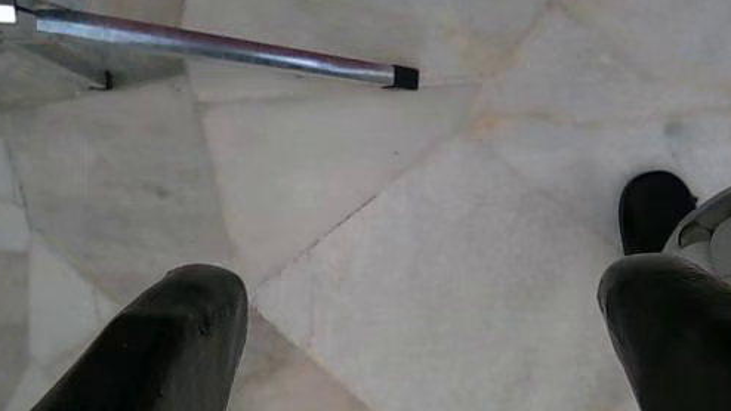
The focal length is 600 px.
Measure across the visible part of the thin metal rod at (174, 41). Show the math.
Real size: about 31.9 cm
Endpoints: (36, 18), (395, 78)
Apparent size = sqrt((395 - 36)^2 + (78 - 18)^2) = 364 px
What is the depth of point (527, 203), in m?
0.626
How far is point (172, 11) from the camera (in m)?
0.701
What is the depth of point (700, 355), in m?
0.074
